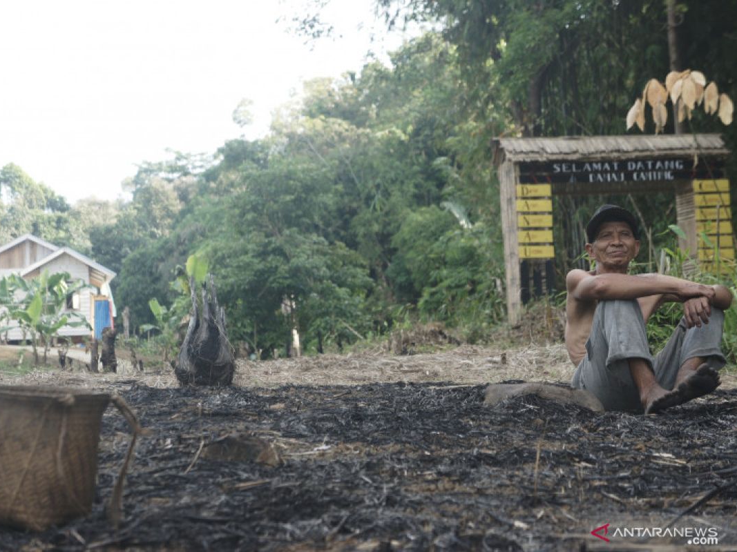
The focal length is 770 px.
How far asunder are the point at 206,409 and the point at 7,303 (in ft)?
36.3

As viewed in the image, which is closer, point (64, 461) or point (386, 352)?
point (64, 461)

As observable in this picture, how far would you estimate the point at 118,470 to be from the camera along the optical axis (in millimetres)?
2738

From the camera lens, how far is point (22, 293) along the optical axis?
1141 inches

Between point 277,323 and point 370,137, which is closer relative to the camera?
point 277,323

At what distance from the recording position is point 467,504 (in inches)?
91.0

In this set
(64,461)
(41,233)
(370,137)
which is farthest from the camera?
(41,233)

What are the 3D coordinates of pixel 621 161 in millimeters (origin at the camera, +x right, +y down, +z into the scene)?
(3388, -1537, 10290)

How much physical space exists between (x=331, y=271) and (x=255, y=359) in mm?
7026

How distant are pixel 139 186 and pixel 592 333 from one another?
123 ft

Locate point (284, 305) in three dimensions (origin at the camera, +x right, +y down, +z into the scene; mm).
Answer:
(-1910, 671, 17654)

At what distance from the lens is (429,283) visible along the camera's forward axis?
22.3 m

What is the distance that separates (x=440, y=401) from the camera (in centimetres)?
451

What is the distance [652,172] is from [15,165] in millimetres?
40431

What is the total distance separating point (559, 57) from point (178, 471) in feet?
40.7

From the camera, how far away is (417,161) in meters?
25.8

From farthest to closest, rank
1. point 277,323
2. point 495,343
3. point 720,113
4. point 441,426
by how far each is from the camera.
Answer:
point 277,323 → point 495,343 → point 720,113 → point 441,426

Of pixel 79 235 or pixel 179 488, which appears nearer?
pixel 179 488

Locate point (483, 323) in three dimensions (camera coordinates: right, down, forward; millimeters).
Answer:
(1681, 699, 11231)

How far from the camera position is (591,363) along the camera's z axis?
398 cm

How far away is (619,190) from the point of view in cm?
1058

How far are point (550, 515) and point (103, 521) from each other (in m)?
1.26

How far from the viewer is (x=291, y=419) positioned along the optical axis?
3.82 meters
